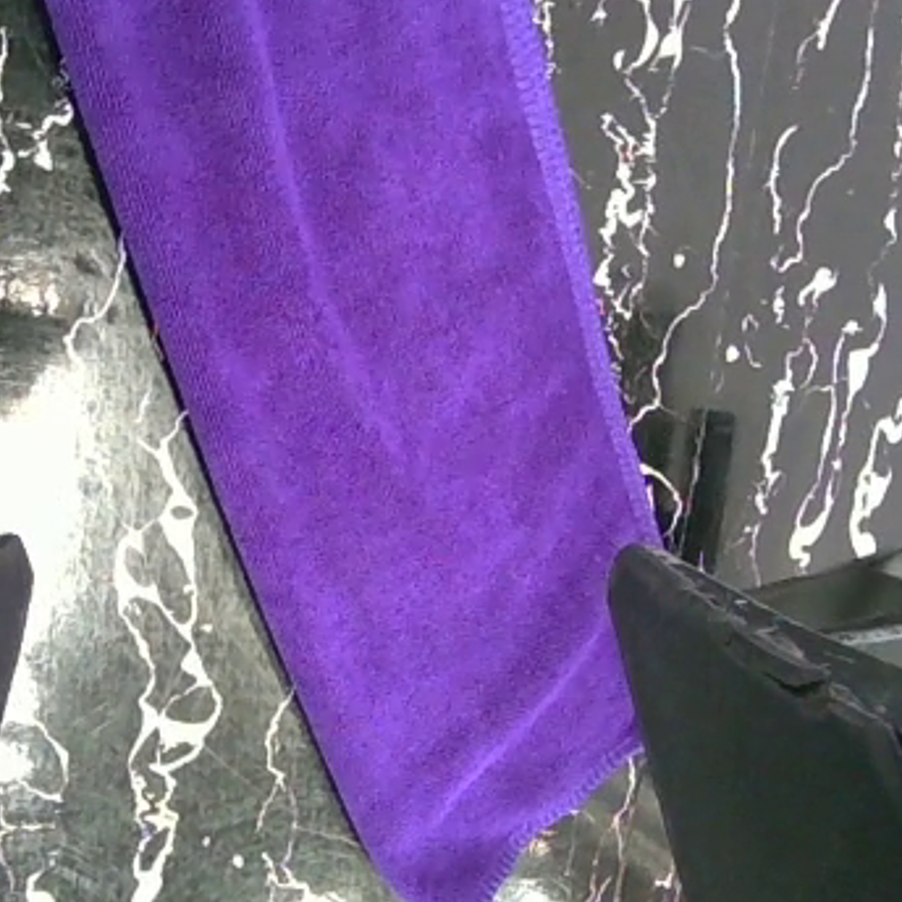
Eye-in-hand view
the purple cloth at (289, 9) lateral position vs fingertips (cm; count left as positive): 1
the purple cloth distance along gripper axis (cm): 18
